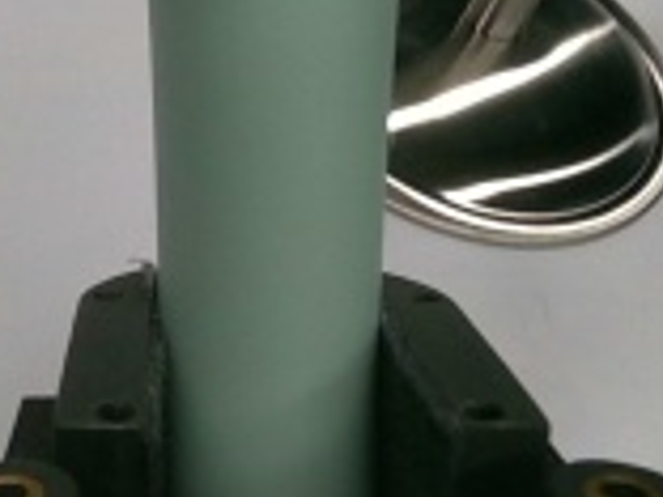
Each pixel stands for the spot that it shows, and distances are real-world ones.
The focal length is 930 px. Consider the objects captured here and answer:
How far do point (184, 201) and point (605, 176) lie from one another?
0.799 feet

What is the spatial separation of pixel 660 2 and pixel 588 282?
0.468ft

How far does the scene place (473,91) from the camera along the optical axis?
31.4 cm

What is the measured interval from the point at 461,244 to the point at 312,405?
0.662 ft

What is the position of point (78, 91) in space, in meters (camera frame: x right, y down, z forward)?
(-0.078, -0.049, 0.279)

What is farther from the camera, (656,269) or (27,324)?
(656,269)

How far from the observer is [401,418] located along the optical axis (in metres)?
0.09

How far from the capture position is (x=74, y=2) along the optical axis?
298 mm

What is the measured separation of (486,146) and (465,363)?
0.730ft

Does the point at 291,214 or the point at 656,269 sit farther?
the point at 656,269

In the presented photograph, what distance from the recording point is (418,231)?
285mm

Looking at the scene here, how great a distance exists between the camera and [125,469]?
73mm

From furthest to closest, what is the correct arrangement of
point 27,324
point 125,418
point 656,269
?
point 656,269 > point 27,324 > point 125,418

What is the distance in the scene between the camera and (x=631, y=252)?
0.30 metres

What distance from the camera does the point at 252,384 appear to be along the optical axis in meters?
0.09

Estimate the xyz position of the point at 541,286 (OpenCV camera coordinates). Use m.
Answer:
(0.059, 0.012, 0.284)

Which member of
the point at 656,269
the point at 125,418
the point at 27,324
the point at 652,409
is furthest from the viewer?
the point at 656,269

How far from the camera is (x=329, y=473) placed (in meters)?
0.09

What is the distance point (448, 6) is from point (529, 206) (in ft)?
0.27

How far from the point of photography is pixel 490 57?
1.057ft

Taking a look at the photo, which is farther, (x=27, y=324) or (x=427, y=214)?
(x=427, y=214)

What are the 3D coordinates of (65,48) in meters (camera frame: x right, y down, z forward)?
(-0.084, -0.064, 0.287)

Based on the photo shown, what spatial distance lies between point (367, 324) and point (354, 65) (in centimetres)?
2.5
